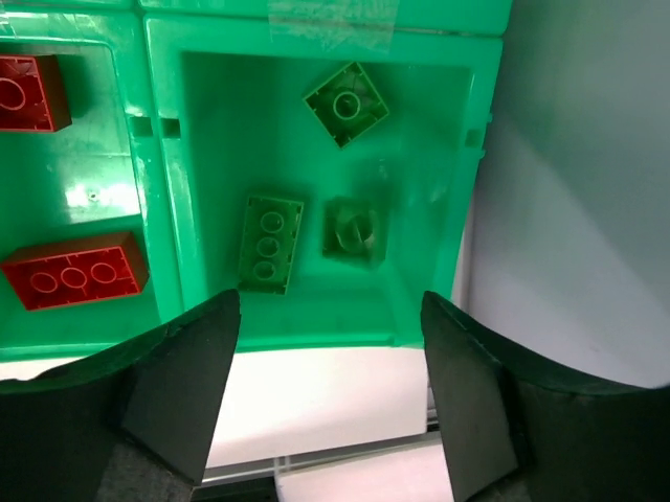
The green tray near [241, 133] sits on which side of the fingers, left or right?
left
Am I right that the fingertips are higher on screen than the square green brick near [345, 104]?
nope
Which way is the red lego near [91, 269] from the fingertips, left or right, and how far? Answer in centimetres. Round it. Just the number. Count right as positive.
-13
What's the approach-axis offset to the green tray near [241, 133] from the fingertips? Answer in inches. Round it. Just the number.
4
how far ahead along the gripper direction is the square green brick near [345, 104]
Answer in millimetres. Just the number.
100
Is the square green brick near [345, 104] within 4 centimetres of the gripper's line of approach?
yep
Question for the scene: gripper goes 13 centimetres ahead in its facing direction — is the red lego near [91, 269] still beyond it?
nope
